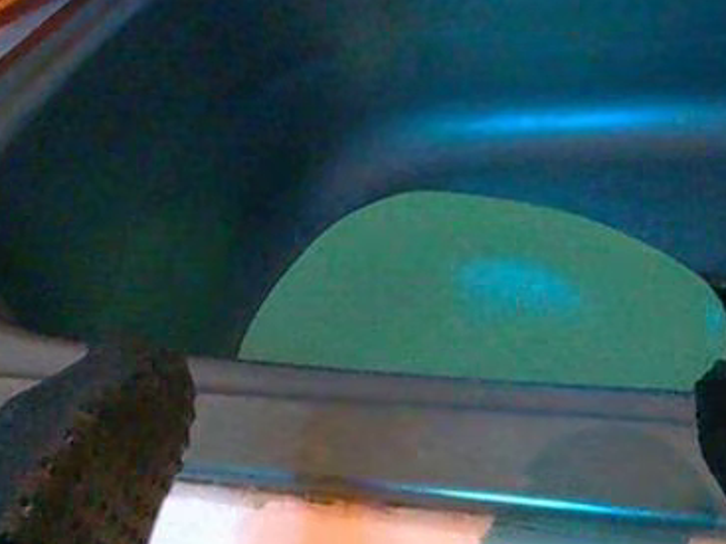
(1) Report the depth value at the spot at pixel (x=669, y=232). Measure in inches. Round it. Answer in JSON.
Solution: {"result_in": 15}
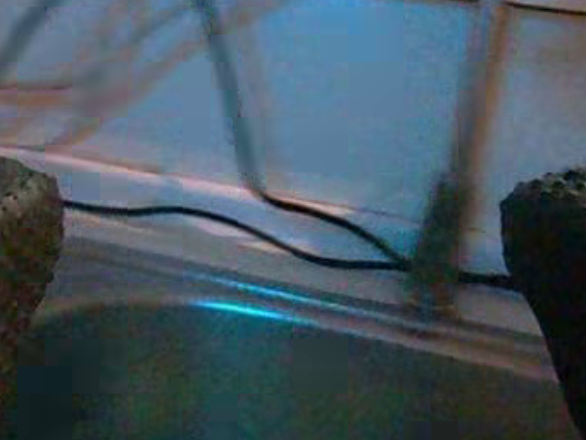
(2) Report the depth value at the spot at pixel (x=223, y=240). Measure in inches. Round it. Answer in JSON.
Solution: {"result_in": 20}
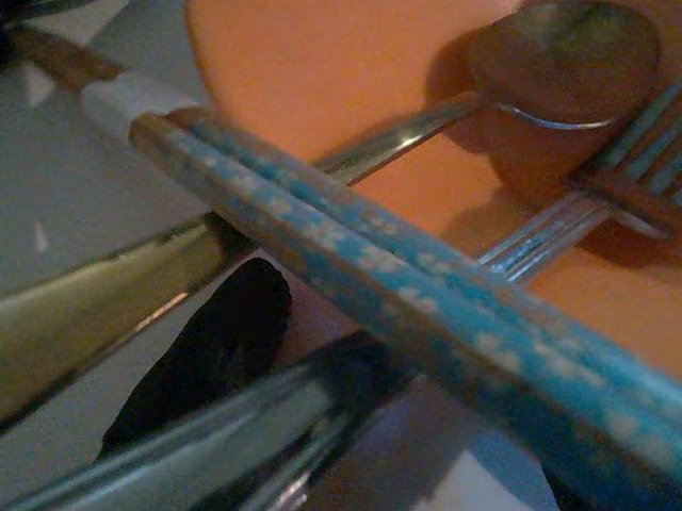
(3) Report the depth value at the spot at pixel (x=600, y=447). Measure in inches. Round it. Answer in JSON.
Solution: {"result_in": 2}
